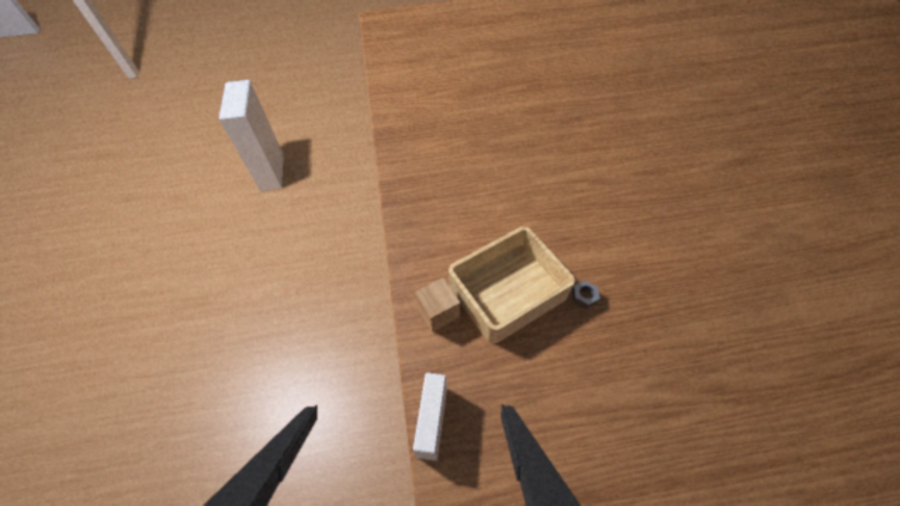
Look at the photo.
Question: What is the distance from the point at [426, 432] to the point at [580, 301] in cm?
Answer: 16.1cm

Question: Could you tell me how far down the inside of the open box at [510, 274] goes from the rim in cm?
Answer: 2.4cm

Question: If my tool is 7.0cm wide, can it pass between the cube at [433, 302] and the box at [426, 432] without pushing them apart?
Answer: no

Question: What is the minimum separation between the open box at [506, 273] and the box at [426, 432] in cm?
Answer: 4.9cm

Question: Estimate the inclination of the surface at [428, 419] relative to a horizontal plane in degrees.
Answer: 0 degrees

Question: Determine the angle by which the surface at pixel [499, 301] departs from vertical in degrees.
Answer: 90 degrees

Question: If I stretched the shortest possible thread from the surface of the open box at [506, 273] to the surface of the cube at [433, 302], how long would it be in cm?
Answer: 0.7cm

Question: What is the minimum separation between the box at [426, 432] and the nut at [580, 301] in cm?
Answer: 12.6cm

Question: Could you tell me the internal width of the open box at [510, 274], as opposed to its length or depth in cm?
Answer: 6.1cm

